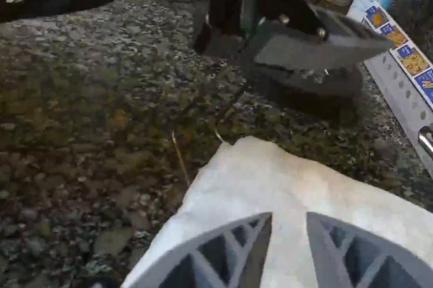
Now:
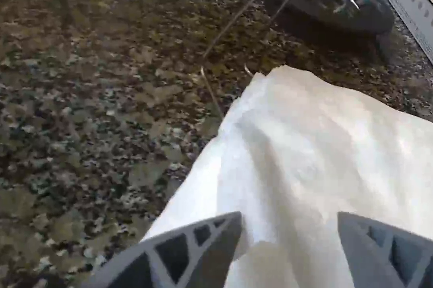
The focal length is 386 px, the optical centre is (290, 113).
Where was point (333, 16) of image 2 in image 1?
[302, 82]
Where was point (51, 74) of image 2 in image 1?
[26, 139]
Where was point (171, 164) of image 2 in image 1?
[137, 232]
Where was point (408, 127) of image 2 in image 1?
[363, 198]
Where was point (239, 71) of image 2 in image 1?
[209, 136]
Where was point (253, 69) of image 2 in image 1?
[222, 134]
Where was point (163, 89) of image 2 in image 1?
[134, 155]
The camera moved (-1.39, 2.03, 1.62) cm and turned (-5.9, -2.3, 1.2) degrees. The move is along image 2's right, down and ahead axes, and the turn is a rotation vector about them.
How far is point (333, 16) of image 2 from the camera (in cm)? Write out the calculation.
In image 1: (302, 82)
Lens distortion: small
Without the rotation = (302, 82) rotated by (5.9, 2.3, -1.2) degrees = (317, 41)
Disparity in y = 41 - 16 = 25 px
Pixels from centre = 41 - 113 = -72 px
Depth = (focal length * move down - pixels from centre * move ahead) / disparity = (386 * 2.03 - (-72) * 1.62) / 25 = (783.58 - (-116.64)) / 25 = 900.22 / 25 = 36.0 cm
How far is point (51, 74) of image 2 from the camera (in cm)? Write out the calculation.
In image 1: (26, 139)
Lens distortion: too large to triangulate
Estimated depth: about 23.6 cm
